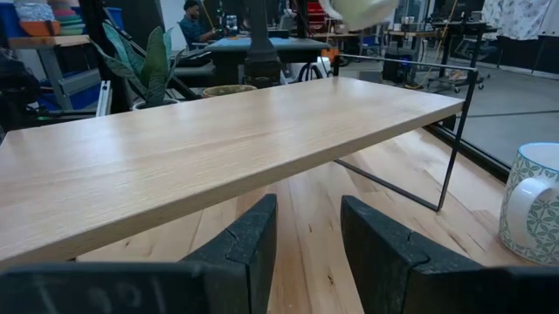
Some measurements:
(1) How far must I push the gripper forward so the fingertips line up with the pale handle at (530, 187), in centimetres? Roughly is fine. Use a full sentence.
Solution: Looking down the gripper's axis, the fingertips are behind the pale handle at (530, 187) by 16 cm.
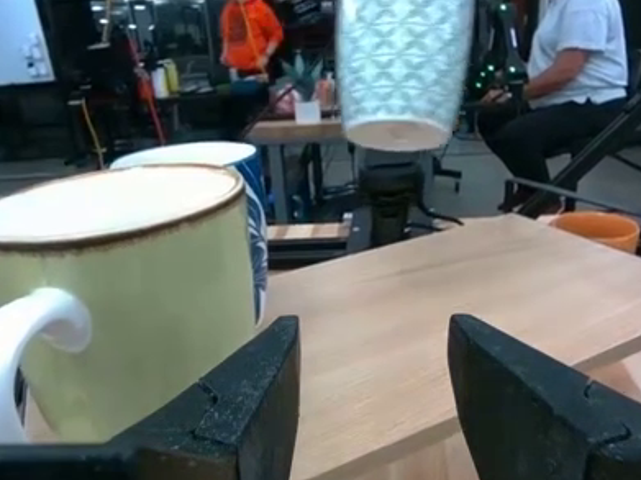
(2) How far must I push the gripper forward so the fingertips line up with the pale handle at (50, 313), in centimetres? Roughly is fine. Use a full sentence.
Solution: Looking down the gripper's axis, the fingertips are behind the pale handle at (50, 313) by 3 cm.
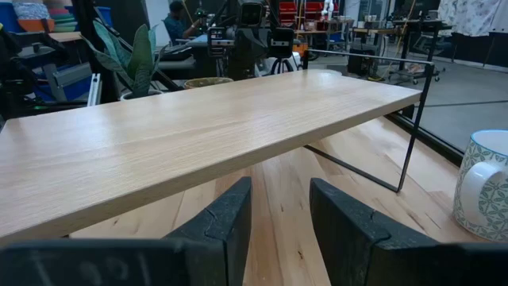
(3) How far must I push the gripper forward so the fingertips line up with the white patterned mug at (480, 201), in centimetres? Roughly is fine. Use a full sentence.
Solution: Looking down the gripper's axis, the fingertips are behind the white patterned mug at (480, 201) by 15 cm.
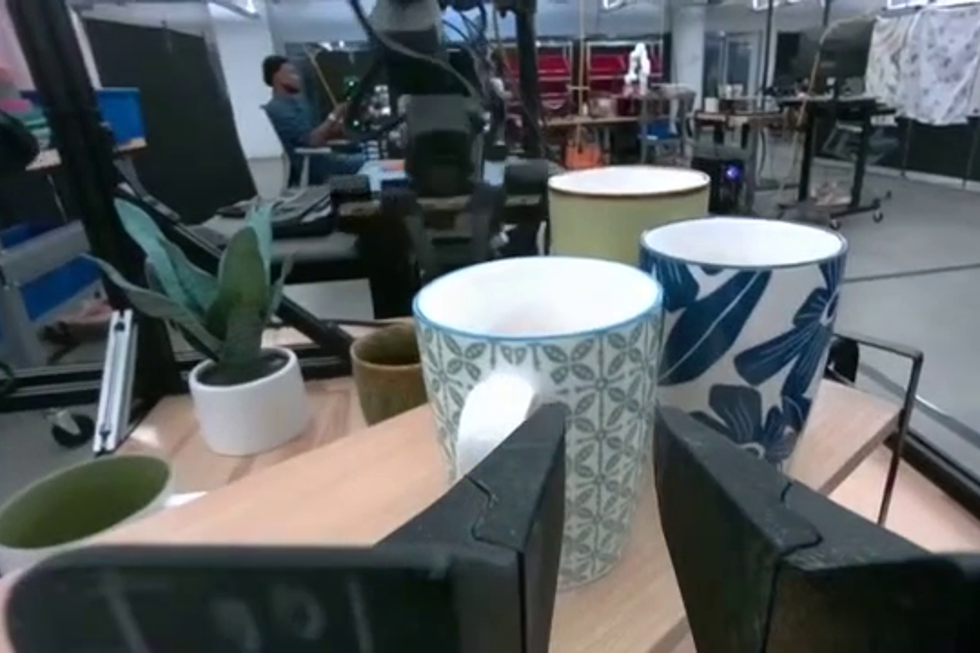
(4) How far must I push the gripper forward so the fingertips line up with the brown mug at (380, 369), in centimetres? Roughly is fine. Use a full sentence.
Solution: Looking down the gripper's axis, the fingertips are behind the brown mug at (380, 369) by 33 cm.
